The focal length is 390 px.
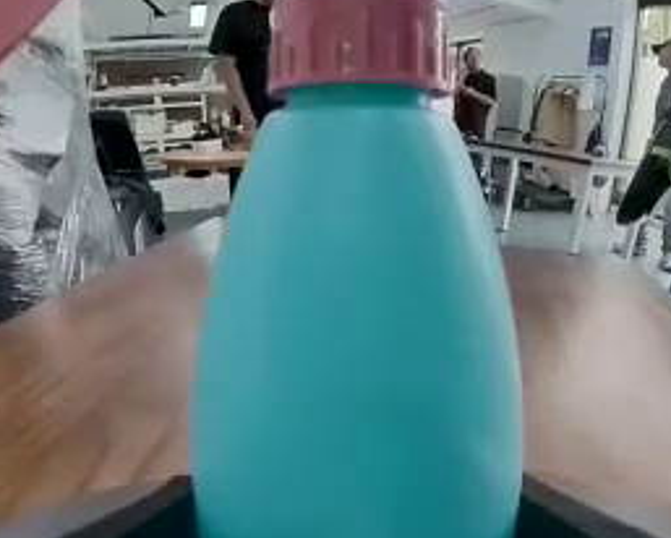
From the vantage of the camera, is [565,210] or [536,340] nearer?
[536,340]

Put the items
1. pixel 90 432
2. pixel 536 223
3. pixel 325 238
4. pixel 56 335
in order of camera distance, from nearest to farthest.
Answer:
pixel 325 238
pixel 90 432
pixel 56 335
pixel 536 223

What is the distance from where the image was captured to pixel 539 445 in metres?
0.175

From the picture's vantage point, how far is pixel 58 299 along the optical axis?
319 mm

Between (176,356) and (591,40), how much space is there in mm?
4794

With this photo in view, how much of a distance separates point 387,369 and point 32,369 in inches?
10.80

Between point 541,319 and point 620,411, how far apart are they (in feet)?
0.367

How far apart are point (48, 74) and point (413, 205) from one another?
607mm

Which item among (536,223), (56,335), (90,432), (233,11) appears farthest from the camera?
(536,223)

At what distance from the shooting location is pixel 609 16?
3.084 meters

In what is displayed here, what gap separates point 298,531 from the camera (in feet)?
0.173

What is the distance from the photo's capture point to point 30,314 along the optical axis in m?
0.288

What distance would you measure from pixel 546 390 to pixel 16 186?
549mm

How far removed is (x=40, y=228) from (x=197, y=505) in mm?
496

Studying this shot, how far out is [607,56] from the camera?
322.0 cm

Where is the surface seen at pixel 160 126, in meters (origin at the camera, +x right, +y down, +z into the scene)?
(-1.652, -1.350, 3.480)

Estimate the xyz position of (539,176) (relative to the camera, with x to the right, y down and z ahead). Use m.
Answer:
(2.091, -0.976, 3.739)

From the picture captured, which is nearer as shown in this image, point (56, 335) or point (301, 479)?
point (301, 479)

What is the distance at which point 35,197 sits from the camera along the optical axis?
0.412m

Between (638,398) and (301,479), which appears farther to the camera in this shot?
(638,398)

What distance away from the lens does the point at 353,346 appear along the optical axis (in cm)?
5.1

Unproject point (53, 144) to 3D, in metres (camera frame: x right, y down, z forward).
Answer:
(-0.355, -0.158, 0.431)

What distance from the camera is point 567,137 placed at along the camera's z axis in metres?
3.501
